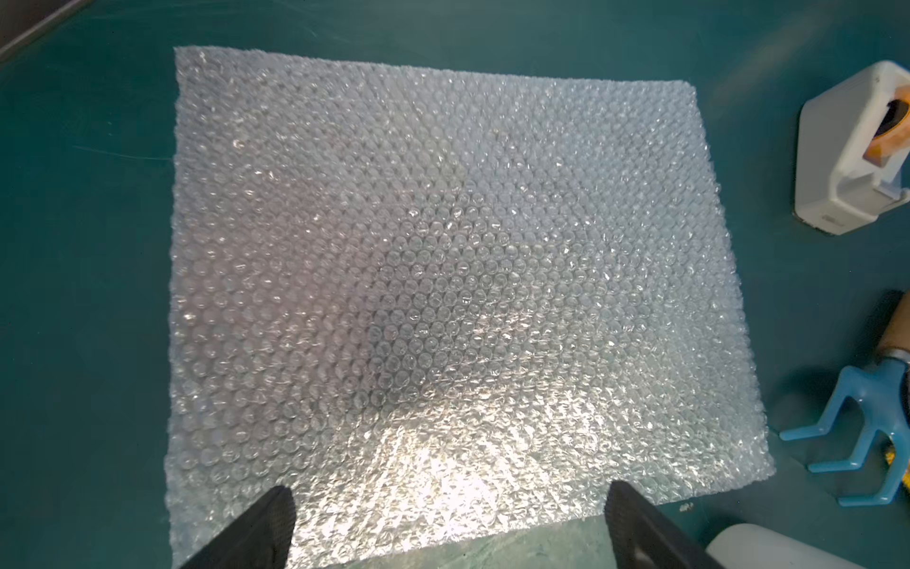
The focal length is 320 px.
delta to the bubble wrap at [443, 270] (gripper frame): left by 0.005 meters, up by 0.006 meters, forward by 0.131 meters
